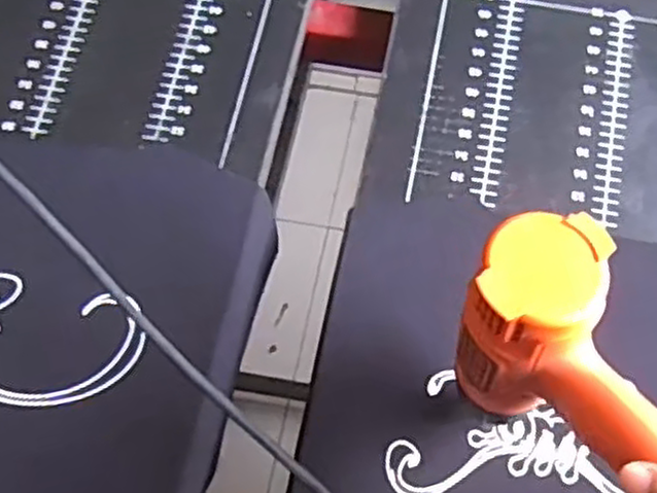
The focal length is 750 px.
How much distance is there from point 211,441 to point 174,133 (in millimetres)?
252

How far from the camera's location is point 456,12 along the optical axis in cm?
66.1

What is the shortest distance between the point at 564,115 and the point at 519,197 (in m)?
0.087

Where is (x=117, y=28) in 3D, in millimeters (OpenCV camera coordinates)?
(-184, -194, 692)

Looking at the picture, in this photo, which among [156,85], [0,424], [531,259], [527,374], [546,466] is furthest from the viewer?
[156,85]

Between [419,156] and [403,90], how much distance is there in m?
0.065

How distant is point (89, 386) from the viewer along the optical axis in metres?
0.580

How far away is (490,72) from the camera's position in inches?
25.12

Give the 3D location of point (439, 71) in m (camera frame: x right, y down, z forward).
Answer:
(0.097, -0.153, 0.644)

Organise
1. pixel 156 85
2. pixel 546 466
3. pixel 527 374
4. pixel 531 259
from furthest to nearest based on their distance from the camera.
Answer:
pixel 156 85, pixel 546 466, pixel 527 374, pixel 531 259

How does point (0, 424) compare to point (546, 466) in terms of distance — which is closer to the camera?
point (546, 466)

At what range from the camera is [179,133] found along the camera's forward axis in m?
0.649

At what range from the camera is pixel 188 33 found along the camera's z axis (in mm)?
677

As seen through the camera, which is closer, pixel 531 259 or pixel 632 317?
pixel 531 259

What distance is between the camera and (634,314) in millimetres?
567

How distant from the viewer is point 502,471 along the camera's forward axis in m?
0.536

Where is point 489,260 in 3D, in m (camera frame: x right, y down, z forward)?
(0.074, 0.007, 0.341)

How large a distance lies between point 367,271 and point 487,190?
11.9 centimetres

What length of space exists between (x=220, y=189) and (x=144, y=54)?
151mm

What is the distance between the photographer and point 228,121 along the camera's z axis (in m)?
0.647

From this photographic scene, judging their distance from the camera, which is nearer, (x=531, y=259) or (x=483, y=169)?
(x=531, y=259)

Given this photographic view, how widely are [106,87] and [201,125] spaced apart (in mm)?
93

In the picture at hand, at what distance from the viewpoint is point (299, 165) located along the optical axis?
1.586 meters
